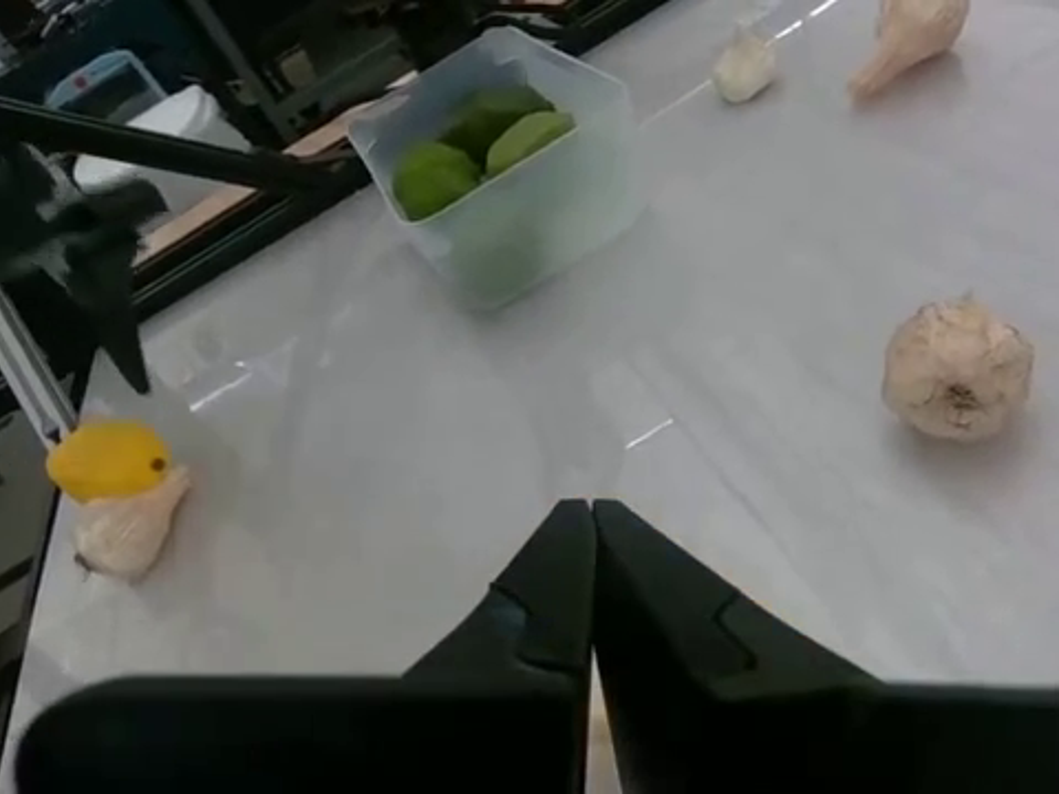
open gripper how much for the lemon located at (107, 464)?
=> 5.8 centimetres
How far away from the viewer does the lemon located at (107, 464) sit?
=> 35.2 centimetres
How far from the lemon located at (107, 464) is the garlic bulb located at (958, 353)?
=> 36.6 centimetres
